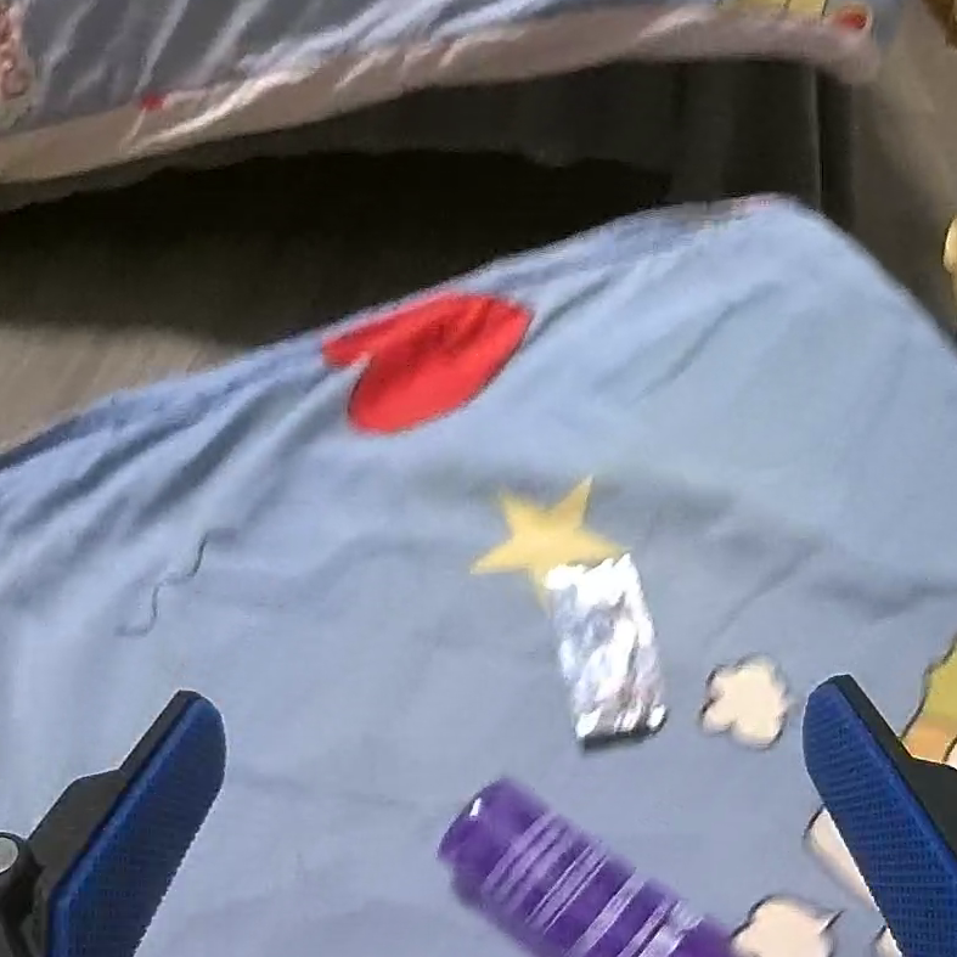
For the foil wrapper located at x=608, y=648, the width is 34 mm.
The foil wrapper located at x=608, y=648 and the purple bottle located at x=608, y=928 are 97 mm apart.
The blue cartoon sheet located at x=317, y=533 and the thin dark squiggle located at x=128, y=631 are 85 mm apart.
